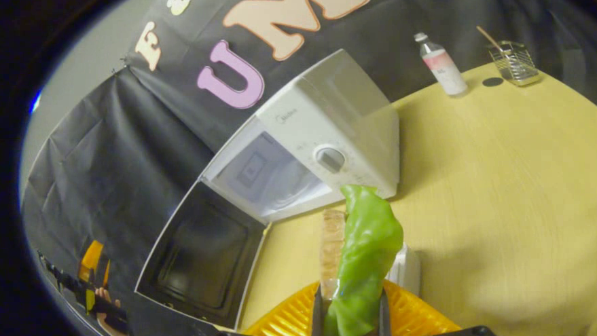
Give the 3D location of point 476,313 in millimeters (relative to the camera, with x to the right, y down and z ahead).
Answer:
(160, 155, 105)

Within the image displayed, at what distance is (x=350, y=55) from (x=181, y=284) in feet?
2.533

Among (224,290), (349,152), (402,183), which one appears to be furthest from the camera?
(224,290)

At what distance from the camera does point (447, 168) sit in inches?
10.64

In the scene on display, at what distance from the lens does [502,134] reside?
21.6 cm

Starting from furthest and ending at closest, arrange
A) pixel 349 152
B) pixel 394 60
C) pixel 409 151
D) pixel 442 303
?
pixel 394 60, pixel 409 151, pixel 349 152, pixel 442 303

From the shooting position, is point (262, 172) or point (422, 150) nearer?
point (422, 150)

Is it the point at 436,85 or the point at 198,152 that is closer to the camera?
the point at 436,85

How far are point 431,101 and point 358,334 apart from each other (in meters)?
0.543

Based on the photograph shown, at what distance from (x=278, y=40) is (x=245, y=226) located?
0.612 metres

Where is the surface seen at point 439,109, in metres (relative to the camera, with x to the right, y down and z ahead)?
(0.297, -0.158, 0.387)

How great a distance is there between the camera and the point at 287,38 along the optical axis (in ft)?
1.777

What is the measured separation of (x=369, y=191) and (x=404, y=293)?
0.247 ft

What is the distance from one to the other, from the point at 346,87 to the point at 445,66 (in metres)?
0.236

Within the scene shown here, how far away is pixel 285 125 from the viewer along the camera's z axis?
0.281 metres

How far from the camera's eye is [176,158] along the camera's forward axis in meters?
1.065

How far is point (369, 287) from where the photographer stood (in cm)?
9.1

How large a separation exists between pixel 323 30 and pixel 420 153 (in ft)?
1.514

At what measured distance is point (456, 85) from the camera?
34.5cm

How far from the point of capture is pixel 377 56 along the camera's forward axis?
493 mm

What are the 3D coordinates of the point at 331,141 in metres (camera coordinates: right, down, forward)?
(0.042, -0.039, 0.276)

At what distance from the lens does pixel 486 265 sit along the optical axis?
0.440 feet

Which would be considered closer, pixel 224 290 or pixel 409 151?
pixel 409 151
